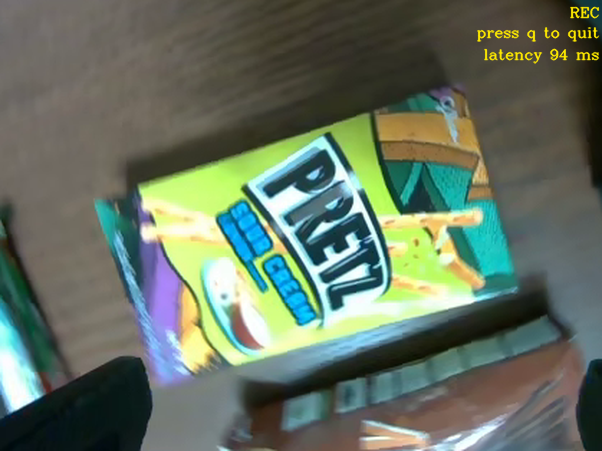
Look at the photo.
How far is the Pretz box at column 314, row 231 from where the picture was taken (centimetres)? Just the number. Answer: 17
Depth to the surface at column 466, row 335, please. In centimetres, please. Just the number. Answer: 19
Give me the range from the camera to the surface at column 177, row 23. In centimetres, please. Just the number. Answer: 20
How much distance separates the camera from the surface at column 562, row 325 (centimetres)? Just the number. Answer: 17
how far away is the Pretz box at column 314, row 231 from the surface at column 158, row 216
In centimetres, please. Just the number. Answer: 6
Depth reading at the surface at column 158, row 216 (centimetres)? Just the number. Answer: 19
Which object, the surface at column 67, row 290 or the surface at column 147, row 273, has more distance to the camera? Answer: surface at column 67, row 290
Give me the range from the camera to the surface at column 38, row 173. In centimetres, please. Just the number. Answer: 23
